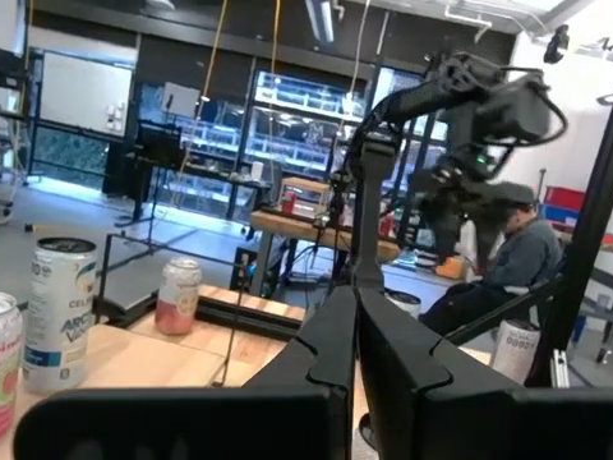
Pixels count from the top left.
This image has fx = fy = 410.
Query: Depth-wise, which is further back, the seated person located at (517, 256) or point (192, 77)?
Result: point (192, 77)
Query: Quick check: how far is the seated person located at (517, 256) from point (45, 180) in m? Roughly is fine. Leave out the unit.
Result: 5.0
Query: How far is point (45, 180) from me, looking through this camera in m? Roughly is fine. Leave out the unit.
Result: 4.8
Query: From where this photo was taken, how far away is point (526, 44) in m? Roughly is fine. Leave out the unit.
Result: 4.2
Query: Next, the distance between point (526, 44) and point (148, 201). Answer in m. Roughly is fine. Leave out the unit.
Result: 4.4
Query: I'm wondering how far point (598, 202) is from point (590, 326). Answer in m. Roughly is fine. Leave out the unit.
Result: 3.7
